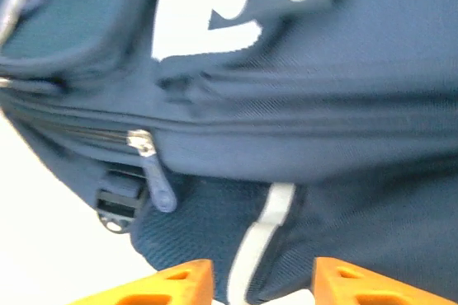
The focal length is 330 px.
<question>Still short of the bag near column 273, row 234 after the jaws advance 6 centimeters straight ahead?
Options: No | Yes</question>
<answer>No</answer>
